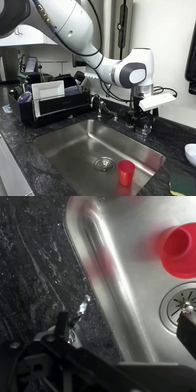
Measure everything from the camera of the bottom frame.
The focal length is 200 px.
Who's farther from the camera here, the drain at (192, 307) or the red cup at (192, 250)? The drain is deeper.
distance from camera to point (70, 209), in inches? That's 9.5 in.
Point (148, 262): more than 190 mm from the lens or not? yep
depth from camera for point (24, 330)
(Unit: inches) Depth: 11.2 in.
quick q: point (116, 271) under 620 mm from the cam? yep
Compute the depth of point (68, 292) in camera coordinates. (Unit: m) Approximately 0.256 m.
